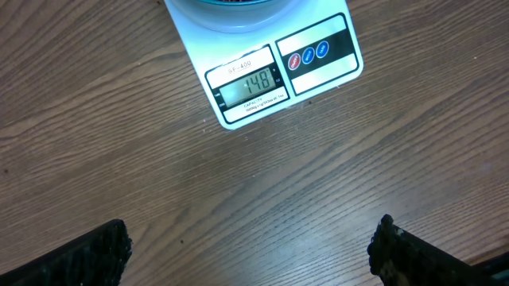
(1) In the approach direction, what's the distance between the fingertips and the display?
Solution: 18 cm
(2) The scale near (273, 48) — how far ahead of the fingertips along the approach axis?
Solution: 19 cm
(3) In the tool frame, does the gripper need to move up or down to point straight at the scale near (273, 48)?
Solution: up
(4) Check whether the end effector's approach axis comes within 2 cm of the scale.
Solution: nope
